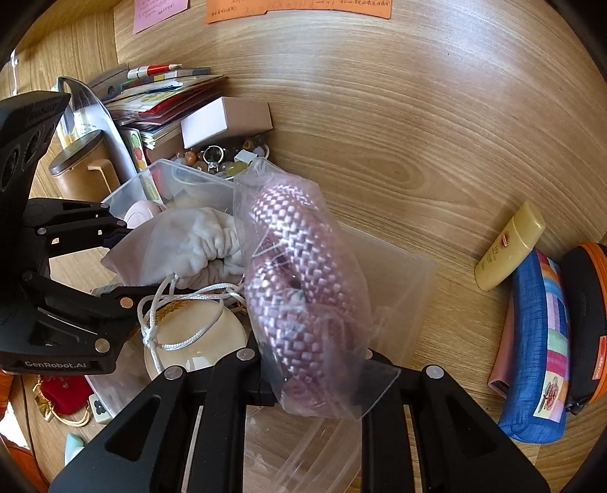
27 centimetres — is pixel 219,226 closer than that to the camera? (Y/N)
Answer: Y
Can you tell how far pixel 174,380 is from the camera (cm)? Leave out the unit.
Answer: 6.1
Let me know the depth of pixel 373,368. [cm] Leave out the unit.
Answer: 6.9
What is the distance between the camera and pixel 279,399 (cm)? Leave out the unit.
Answer: 6.4
Which is farther out, pixel 381,307 or pixel 414,251?
Answer: pixel 414,251
